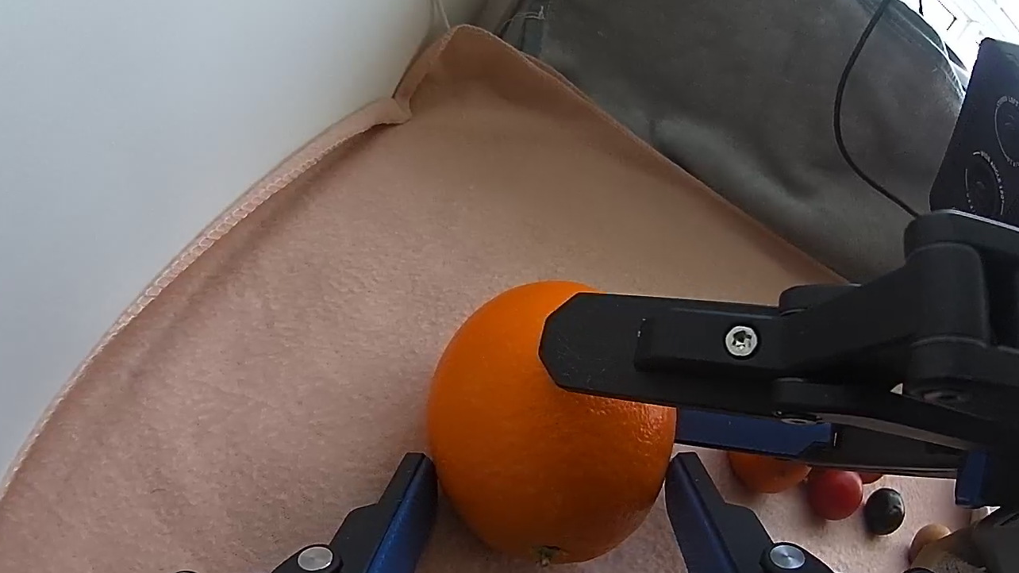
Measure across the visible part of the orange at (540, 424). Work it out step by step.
Real size ≈ 6.3 cm
Opposite edges: (467, 319), (621, 541)
Size in the image = √((621 - 467)² + (541 - 319)²) = 270 px
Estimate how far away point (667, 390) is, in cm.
8.2
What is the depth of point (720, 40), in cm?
25.2
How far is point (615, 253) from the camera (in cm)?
23.4
